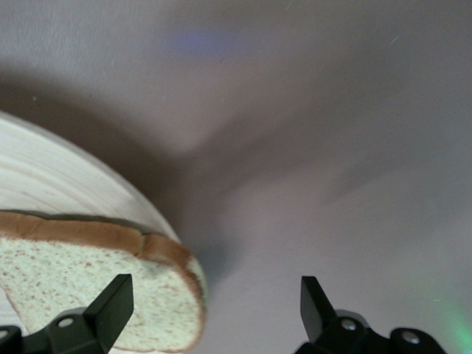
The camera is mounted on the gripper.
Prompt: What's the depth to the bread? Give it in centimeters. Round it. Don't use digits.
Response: Seventeen centimetres.

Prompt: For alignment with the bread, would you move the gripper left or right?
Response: Left.

